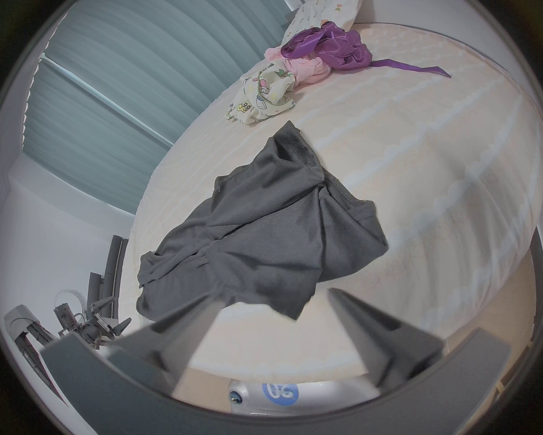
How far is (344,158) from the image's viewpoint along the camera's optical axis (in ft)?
0.53

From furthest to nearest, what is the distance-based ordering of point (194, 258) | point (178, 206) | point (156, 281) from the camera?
point (178, 206)
point (156, 281)
point (194, 258)

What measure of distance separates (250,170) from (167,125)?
168.0cm

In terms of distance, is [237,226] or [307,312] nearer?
[307,312]

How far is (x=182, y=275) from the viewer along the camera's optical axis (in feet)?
0.78

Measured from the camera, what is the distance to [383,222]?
11.5 cm

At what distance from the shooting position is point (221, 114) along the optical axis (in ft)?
1.78

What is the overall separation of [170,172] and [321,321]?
827 millimetres

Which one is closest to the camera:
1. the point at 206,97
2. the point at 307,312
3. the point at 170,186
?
the point at 307,312

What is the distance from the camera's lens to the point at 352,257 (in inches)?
4.48

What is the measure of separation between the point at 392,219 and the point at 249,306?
6.85 inches

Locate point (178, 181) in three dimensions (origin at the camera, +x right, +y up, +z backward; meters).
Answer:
(-0.347, 0.134, -0.484)

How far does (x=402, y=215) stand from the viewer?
10.6 centimetres

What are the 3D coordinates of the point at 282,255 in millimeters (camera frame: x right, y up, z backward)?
(11, -38, -148)

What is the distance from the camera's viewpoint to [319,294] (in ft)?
0.40

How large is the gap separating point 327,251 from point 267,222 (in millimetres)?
76

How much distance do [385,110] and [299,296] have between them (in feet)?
0.87

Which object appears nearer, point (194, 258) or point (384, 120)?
point (384, 120)

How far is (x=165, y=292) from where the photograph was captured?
258 mm

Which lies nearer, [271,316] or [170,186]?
[271,316]

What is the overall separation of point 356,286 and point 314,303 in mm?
41

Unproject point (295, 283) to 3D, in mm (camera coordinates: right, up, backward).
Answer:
(22, -61, -128)

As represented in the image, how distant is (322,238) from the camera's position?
0.13m
